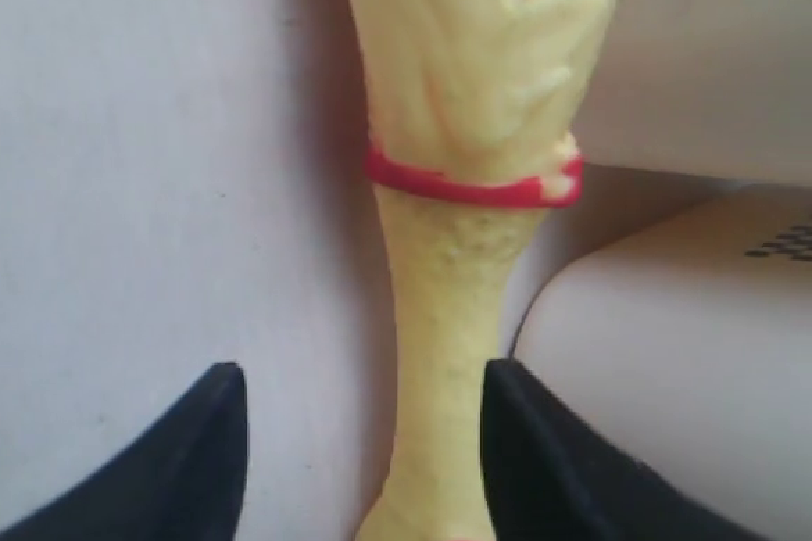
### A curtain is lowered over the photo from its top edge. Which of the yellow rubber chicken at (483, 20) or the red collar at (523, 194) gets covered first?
the yellow rubber chicken

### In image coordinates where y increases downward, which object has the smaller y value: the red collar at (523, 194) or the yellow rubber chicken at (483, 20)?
the yellow rubber chicken

